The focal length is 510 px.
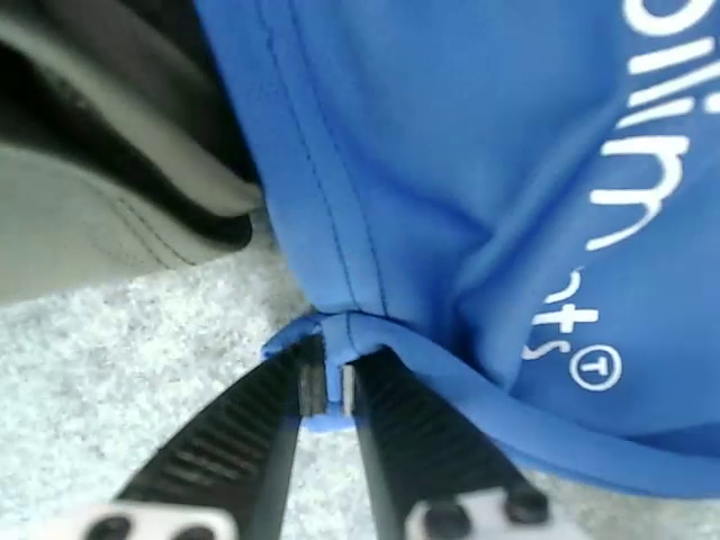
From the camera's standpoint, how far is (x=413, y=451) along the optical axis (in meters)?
0.091

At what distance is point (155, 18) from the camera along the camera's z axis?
90 millimetres

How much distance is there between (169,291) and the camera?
120 mm

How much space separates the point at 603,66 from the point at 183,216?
0.283 ft

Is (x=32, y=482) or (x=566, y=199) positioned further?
(x=32, y=482)

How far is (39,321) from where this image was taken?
123 millimetres

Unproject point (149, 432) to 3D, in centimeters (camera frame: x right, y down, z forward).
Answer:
(-5.9, 4.5, 14.4)

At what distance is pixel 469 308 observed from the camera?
12.4cm

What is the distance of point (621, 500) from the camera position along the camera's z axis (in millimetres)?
174

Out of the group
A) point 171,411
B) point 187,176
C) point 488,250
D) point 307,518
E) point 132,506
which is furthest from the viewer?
point 307,518

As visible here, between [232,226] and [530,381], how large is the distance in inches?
3.41

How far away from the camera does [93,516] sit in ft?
0.235

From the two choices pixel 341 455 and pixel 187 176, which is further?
pixel 341 455

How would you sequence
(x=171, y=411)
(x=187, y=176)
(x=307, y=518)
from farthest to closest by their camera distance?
(x=307, y=518), (x=171, y=411), (x=187, y=176)

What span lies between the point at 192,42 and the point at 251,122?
0.058 ft

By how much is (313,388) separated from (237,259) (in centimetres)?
3.5

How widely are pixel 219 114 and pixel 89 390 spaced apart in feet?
0.278

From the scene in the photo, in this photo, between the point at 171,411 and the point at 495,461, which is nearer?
the point at 495,461

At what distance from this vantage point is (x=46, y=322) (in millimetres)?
123

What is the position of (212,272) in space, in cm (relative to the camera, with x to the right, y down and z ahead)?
(-3.4, 0.0, 11.8)

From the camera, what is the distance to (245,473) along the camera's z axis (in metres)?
0.085

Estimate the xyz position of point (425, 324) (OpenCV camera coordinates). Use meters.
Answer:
(0.017, 0.013, 0.123)

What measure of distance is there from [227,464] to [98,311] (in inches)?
2.29
